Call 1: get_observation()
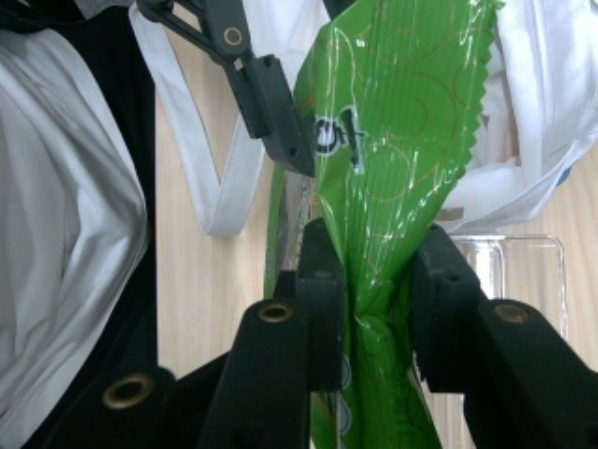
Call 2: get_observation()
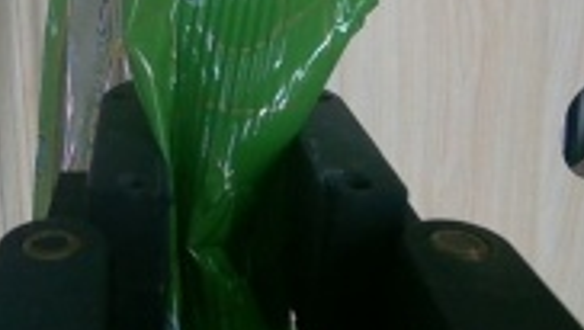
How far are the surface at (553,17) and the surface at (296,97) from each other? 0.288 m.
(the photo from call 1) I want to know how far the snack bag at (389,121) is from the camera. 0.079 m.
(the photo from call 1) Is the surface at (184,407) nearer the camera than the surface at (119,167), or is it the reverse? The surface at (184,407).
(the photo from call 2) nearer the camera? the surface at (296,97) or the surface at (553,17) The surface at (296,97).
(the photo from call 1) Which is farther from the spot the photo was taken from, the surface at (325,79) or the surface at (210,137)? The surface at (210,137).
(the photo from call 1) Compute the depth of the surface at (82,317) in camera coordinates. 0.374 m.
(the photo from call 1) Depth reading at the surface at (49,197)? 0.344 m.
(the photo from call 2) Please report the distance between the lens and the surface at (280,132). 0.086 m.
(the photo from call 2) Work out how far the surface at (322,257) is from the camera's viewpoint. 0.080 m.
